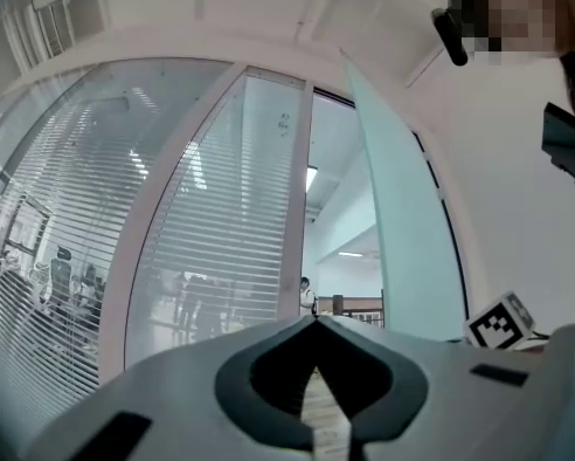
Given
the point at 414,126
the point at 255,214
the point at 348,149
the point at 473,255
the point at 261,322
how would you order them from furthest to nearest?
the point at 348,149 > the point at 414,126 > the point at 473,255 > the point at 255,214 > the point at 261,322

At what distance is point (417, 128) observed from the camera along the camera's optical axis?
105.4 centimetres

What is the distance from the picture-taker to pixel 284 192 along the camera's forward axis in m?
0.58

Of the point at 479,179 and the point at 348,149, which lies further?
the point at 348,149

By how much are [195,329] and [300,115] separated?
91.3cm

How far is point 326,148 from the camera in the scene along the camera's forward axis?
2762 mm

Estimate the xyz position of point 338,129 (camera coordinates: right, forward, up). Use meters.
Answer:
(0.743, 2.418, 1.574)

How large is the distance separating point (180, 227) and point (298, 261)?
0.34 metres

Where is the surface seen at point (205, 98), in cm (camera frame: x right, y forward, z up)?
(-38.4, 65.9, 57.4)

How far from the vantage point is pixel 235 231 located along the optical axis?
0.50 m

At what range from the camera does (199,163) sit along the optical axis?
549 mm

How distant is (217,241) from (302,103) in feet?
2.60

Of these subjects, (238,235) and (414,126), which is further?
(414,126)

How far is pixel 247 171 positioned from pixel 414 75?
2.50 metres

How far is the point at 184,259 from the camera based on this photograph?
44.3 cm

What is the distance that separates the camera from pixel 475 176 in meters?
0.76

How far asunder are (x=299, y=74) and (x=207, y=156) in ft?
2.88

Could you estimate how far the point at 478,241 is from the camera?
2.321ft

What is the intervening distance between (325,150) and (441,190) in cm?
229.5

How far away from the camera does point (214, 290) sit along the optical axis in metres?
0.43

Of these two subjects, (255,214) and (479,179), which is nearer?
(255,214)

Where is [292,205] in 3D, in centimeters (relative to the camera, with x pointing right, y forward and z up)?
(1.6, 55.9, 8.0)

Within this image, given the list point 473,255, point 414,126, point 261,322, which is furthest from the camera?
point 414,126
